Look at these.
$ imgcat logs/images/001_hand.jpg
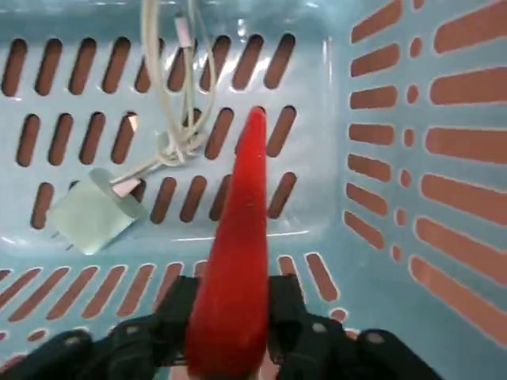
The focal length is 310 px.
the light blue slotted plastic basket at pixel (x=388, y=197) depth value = 16.1 centimetres.
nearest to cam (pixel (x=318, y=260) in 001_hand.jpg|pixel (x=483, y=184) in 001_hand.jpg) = Pixel (x=483, y=184) in 001_hand.jpg.
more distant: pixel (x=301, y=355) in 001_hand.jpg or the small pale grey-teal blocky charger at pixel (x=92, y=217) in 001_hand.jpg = The small pale grey-teal blocky charger at pixel (x=92, y=217) in 001_hand.jpg.
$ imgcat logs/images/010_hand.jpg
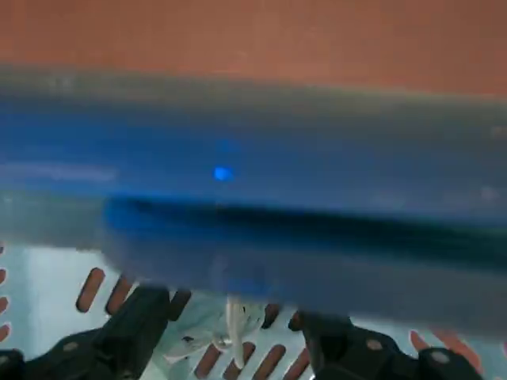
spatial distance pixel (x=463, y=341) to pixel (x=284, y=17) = 24.3 centimetres.
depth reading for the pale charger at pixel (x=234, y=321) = 20.5 centimetres.
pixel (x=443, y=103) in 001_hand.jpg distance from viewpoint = 11.8 centimetres.
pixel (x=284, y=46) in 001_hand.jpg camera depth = 20.3 centimetres.
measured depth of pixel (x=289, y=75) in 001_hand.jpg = 20.7 centimetres.
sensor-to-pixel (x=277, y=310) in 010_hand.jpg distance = 21.3 centimetres.
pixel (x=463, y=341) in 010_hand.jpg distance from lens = 20.8 centimetres.
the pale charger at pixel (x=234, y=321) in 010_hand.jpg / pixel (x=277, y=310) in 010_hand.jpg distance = 3.1 centimetres.
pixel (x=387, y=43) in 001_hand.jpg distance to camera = 15.1 centimetres.
